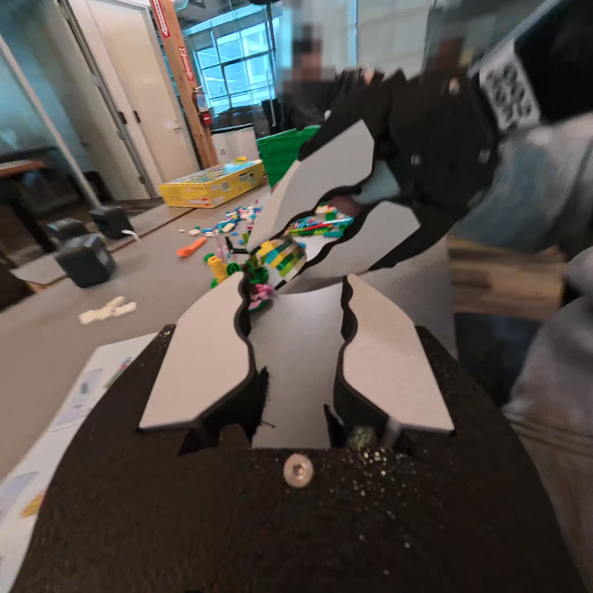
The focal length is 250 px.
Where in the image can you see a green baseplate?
(281, 152)

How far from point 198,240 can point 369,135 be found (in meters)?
0.402

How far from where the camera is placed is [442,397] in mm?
68

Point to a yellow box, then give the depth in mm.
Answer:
(212, 188), 639 mm

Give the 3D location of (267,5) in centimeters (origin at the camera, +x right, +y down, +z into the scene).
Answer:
(-31.8, -320.0, 275.2)

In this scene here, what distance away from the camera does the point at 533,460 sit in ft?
0.635

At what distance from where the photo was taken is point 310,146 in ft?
0.440

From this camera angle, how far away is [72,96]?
361.5 centimetres

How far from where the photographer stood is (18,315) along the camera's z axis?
35.7 cm

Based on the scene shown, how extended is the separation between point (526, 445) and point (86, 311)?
1.620 feet

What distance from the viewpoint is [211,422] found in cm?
6.4

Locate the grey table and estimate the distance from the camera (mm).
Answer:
[140,279], 392 mm

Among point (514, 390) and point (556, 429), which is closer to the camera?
point (556, 429)

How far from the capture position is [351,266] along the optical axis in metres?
0.149

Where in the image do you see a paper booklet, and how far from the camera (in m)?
(52, 434), 0.197 m

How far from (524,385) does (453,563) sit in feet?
0.906

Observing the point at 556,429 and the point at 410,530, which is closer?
the point at 410,530

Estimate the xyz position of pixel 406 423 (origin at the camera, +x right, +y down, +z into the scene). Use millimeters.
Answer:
(27, 31, 62)

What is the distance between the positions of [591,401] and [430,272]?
167 millimetres

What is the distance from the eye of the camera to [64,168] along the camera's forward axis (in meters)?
3.268

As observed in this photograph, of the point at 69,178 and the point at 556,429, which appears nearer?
the point at 556,429
